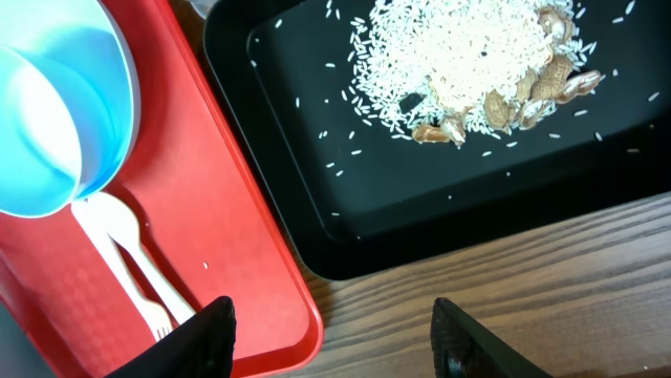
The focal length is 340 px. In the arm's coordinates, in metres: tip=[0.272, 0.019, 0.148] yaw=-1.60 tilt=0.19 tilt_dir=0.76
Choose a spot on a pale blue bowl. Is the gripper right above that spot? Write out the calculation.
Pale blue bowl: at (61, 35)
Spot straight below the gripper: (364, 174)
Offset right in the picture ≈ -0.219 m
Offset up in the picture ≈ 0.095 m
Picture right, in the arm's axes = (cos(yaw), sin(yaw)) = (cos(-1.60), sin(-1.60)) = (-0.029, -1.000)
Picture up, in the arm's axes = (-sin(yaw), cos(yaw)) = (1.000, -0.029)
Move = offset right × picture right + offset up × picture up = -0.219 × (-0.029, -1.000) + 0.095 × (1.000, -0.029) = (0.101, 0.216) m
Goal = tip + move = (0.272, 0.019) + (0.101, 0.216) = (0.373, 0.235) m
Distance to move = √(0.101² + 0.216²) = 0.238 m
Lined up (within 0.02 m)? 0.238 ≥ 0.02, so no
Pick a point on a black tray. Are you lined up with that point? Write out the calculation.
Black tray: at (427, 200)
Spot straight below the gripper: (364, 174)
Offset right in the picture ≈ 0.045 m
Offset up in the picture ≈ -0.016 m
Picture right, in the arm's axes = (cos(yaw), sin(yaw)) = (cos(-1.60), sin(-1.60)) = (-0.029, -1.000)
Picture up, in the arm's axes = (-sin(yaw), cos(yaw)) = (1.000, -0.029)
Move = offset right × picture right + offset up × picture up = 0.045 × (-0.029, -1.000) + (-0.016) × (1.000, -0.029) = (-0.017, -0.045) m
Goal = tip + move = (0.272, 0.019) + (-0.017, -0.045) = (0.255, -0.026) m
Distance to move = √((-0.017)² + (-0.045)²) = 0.048 m
Lined up (within 0.02 m)? 0.048 ≥ 0.02, so no
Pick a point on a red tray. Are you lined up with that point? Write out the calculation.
Red tray: at (185, 184)
Spot straight below the gripper: (364, 174)
Offset right in the picture ≈ -0.141 m
Offset up in the picture ≈ -0.014 m
Picture right, in the arm's axes = (cos(yaw), sin(yaw)) = (cos(-1.60), sin(-1.60)) = (-0.029, -1.000)
Picture up, in the arm's axes = (-sin(yaw), cos(yaw)) = (1.000, -0.029)
Move = offset right × picture right + offset up × picture up = -0.141 × (-0.029, -1.000) + (-0.014) × (1.000, -0.029) = (-0.010, 0.141) m
Goal = tip + move = (0.272, 0.019) + (-0.010, 0.141) = (0.262, 0.160) m
Distance to move = √((-0.010)² + 0.141²) = 0.141 m
Lined up (within 0.02 m)? 0.141 ≥ 0.02, so no
